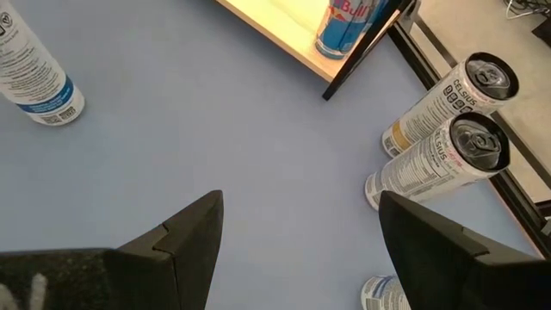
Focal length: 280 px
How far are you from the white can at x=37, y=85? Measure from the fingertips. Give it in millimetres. Something like 298 millimeters.
